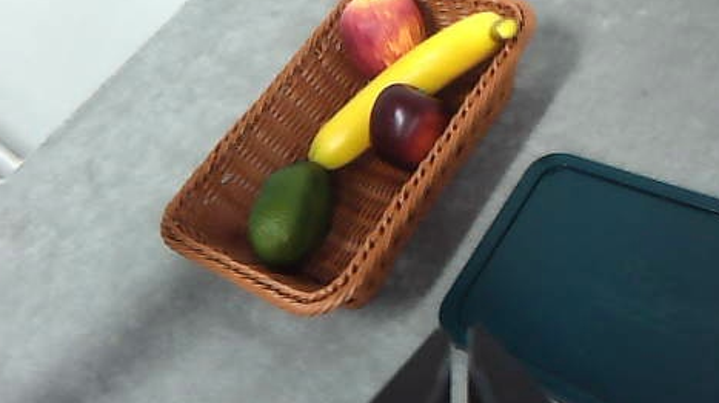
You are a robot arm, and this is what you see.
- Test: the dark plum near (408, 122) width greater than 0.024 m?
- yes
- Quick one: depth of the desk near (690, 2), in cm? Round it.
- 57 cm
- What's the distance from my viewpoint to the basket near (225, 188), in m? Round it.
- 0.56 m
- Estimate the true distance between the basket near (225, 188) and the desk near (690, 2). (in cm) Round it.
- 41 cm
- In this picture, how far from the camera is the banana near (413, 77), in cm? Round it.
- 53 cm
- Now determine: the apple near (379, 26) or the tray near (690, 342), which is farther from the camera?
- the apple
